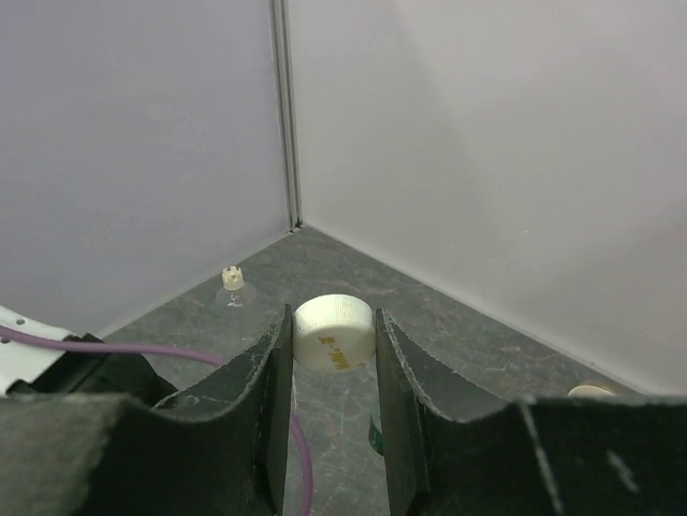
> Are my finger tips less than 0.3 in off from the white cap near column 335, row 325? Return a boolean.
false
